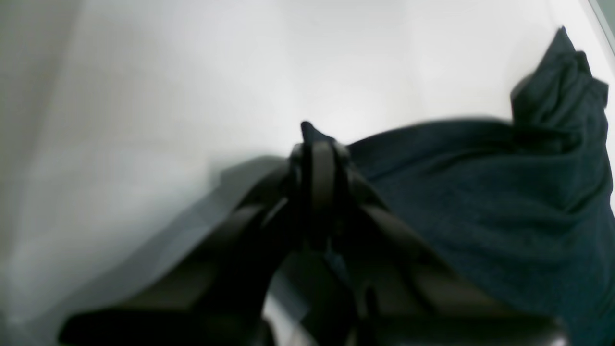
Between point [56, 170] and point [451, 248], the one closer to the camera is point [56, 170].
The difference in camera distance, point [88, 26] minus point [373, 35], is -2.7 in.
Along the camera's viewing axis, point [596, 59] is 13.0 in out.
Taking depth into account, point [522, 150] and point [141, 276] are 11.4 in apart.
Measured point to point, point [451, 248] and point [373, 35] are 6.3 in apart.
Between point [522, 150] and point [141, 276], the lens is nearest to point [141, 276].
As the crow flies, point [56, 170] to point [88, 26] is 2.7 in.
